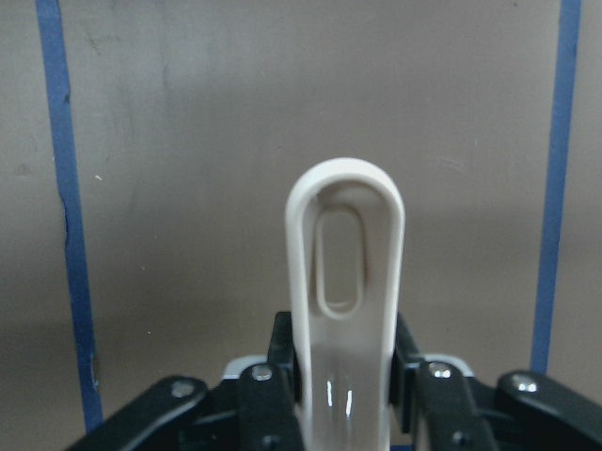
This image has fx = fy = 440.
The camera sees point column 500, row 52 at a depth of 20.7 cm.
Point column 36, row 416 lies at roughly 23.0 cm from the camera.
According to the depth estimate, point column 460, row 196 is 21.8 cm from the camera.
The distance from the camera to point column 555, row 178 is 21.9 cm.
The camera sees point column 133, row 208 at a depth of 21.3 cm.
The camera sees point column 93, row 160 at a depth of 20.8 cm.
